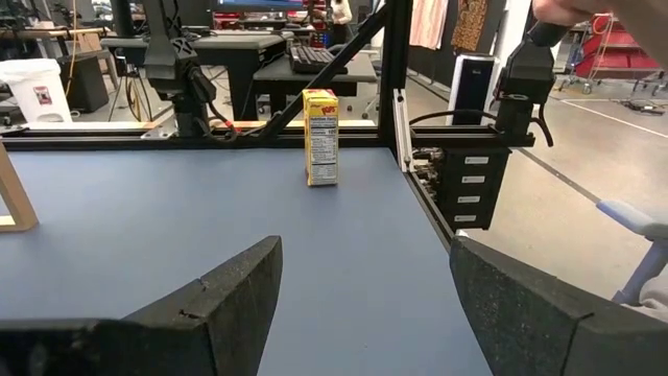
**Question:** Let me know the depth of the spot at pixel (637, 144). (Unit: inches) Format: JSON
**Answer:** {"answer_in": 118.6}

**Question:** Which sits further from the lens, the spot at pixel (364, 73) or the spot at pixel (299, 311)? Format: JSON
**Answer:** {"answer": "spot at pixel (364, 73)"}

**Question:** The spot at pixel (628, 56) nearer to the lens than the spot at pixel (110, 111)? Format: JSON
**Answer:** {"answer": false}

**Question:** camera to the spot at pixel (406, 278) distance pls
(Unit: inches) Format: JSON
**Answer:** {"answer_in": 12.7}

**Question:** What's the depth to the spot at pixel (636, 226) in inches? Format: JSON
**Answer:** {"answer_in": 21.2}

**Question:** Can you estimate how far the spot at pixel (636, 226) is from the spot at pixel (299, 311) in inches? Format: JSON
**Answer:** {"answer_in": 22.7}

